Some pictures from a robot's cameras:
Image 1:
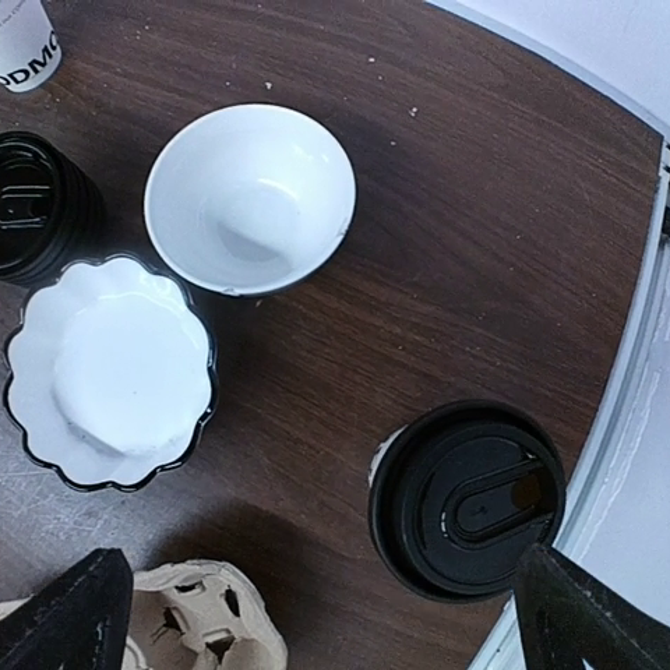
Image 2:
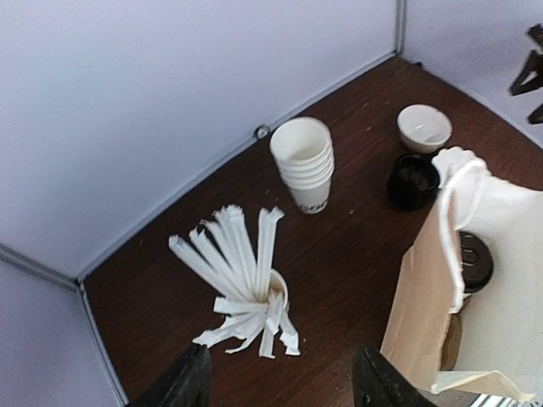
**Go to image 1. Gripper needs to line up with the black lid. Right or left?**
Right

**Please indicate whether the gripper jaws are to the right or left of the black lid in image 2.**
Left

